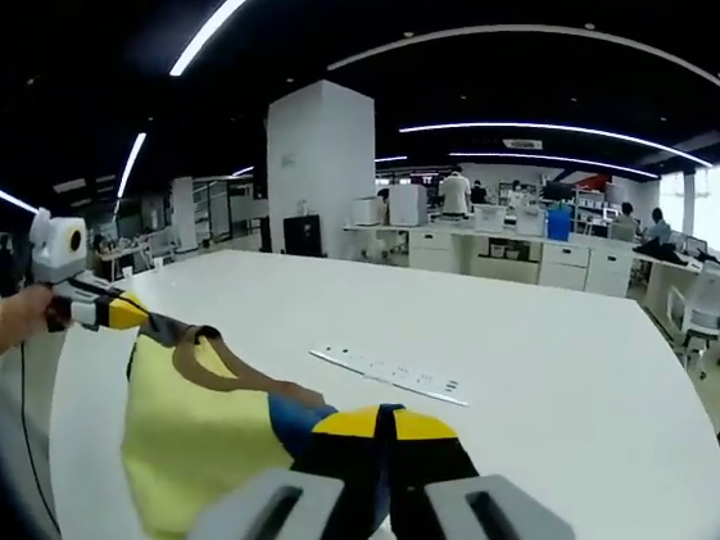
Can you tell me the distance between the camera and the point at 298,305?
687mm

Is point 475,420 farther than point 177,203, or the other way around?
point 177,203

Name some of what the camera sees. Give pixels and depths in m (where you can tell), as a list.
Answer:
- brown band [225,370]
- thin white strip [392,373]: 0.395 m
- yellow cloth [193,447]
- table [558,363]: 0.348 m

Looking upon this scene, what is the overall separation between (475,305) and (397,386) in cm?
35.6

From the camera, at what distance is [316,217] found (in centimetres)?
281.9

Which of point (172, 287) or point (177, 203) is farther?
point (177, 203)

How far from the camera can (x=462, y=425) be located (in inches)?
10.77

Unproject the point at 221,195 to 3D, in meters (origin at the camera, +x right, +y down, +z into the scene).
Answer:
(-3.214, -1.727, 5.490)

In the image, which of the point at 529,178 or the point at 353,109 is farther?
the point at 529,178

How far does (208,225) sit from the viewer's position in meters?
5.53

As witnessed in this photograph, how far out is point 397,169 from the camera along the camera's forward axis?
5.86 m

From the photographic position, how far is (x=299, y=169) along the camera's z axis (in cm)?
302.5

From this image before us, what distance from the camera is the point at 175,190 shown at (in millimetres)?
4894

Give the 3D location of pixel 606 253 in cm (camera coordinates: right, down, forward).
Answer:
(184.9, -15.1, 140.6)

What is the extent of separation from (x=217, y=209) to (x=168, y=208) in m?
1.22

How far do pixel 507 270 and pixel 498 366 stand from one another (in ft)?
13.06

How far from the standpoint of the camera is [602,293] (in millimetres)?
1460

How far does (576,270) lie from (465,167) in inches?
182.86
